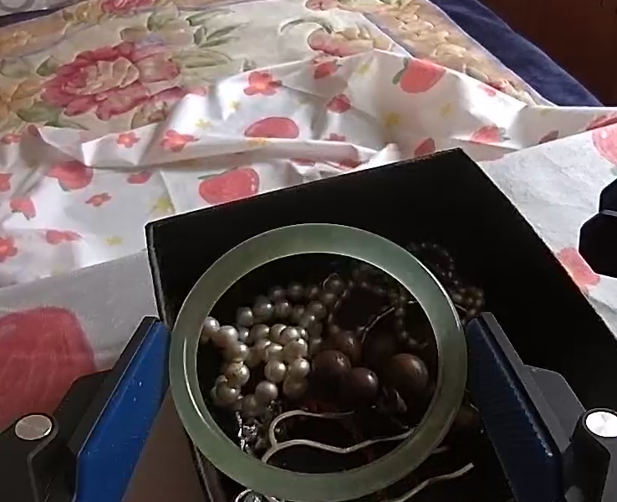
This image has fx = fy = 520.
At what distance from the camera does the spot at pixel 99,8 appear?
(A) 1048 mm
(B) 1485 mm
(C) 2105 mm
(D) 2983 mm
A

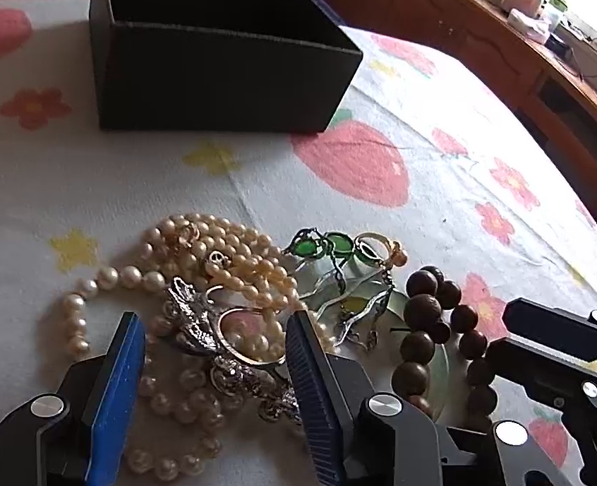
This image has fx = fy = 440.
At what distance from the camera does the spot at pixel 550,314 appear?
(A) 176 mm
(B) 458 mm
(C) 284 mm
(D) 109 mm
A

